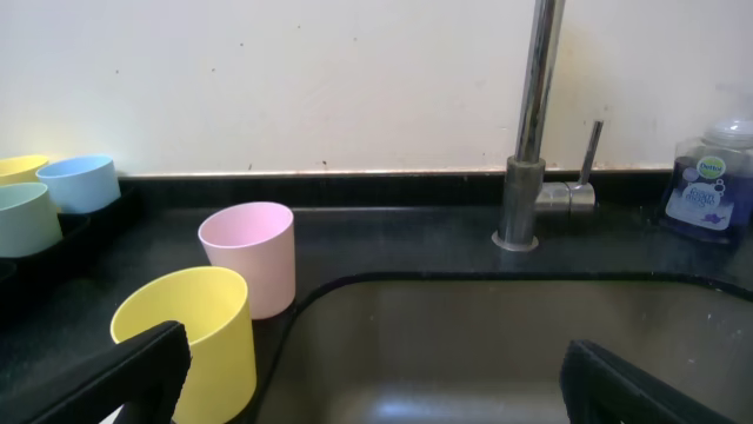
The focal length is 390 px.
The faucet seen at (532,196) sits on which side of the fingers, left or right?
Right, as far as I can tell.
Left or right: which way must the jaws travel to line up with the pink cup seen at (244,254)?
Left, no doubt.
How far to go forward till I'm level with the pink cup seen at (244,254)? A rough figure will do.
It's 0.17 m.
Robot, how far forward along the gripper's pointing direction is the faucet seen at (532,196) from your fingertips? A rough figure will do.
Close to 0.28 m.
